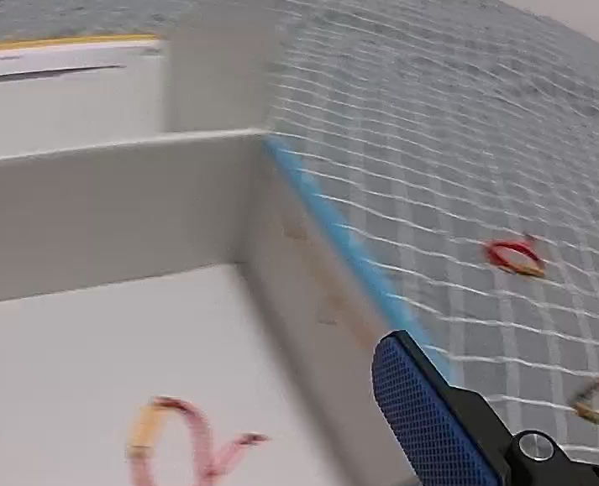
**I need to know: is the white open box located at (33,172) nearer the camera than pixel (574,37) is? Return a boolean.**
True

**What distance separates the gold bar located at (146,426) from the camera? No need to be exact. Tell me briefly.**
It's 29 centimetres away.

**Determine the distance from the white open box located at (33,172) to the gold bar located at (146,426). No need to be exact. Tell me briefly.**
Somewhere around 17 centimetres.

**How distant is pixel (52,169) from pixel (574,37)? No need to be exact. Tell me briefly.**
My estimate is 128 centimetres.

**Give the depth of pixel (52,169) relative to the camera. No need to be exact. Tell me briefly.**
Roughly 28 centimetres from the viewpoint.

**depth check: pixel (502,406) vs pixel (366,384), which is farther
Tell me briefly.**
I think pixel (502,406).

**Could you check which is nearer to the camera, pixel (296,138) or pixel (281,473)? Tell me briefly.**
Pixel (281,473) is closer.

